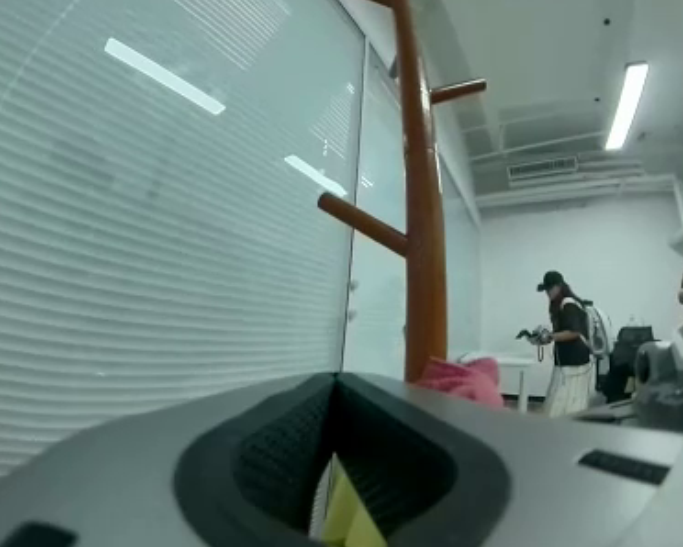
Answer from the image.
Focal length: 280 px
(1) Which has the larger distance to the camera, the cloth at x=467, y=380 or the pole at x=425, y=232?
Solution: pole
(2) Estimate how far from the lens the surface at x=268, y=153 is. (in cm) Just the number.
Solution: 60.8
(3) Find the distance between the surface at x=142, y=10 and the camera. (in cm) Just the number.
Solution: 31.5
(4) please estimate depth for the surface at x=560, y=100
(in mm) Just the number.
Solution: 2061
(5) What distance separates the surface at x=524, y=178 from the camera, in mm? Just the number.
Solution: 2943
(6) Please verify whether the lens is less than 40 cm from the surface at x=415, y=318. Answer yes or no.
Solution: Yes.
